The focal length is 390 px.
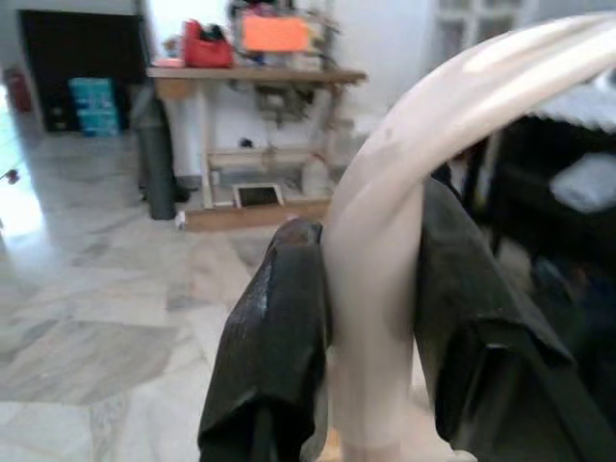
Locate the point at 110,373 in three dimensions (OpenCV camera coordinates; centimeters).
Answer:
(-54.8, 40.5, 105.2)

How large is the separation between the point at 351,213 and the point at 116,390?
1.157m

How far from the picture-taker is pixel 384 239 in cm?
6.8

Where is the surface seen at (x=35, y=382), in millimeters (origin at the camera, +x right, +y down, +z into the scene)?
(-729, 415, 1021)

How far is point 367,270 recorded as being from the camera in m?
0.071

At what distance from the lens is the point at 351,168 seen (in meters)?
0.070

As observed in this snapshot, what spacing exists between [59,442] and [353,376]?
1.097 m

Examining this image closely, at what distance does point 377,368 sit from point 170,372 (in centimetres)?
112.6

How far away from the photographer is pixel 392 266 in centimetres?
7.0

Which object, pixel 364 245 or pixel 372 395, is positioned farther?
pixel 372 395

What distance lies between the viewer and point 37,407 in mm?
958

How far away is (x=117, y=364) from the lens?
1.083m

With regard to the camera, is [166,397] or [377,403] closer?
[377,403]

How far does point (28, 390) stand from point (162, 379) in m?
0.332

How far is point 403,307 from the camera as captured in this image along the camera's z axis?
0.250 ft

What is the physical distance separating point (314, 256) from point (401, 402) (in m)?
0.049

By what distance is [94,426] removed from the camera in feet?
3.023

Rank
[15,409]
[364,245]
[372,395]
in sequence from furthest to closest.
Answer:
[15,409] → [372,395] → [364,245]

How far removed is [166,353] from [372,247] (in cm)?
120.3

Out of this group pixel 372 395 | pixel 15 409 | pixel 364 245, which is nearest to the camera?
pixel 364 245

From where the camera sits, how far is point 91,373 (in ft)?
3.445

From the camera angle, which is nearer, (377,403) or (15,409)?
(377,403)

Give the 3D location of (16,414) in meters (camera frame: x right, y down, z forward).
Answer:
(-0.714, 0.458, 0.941)
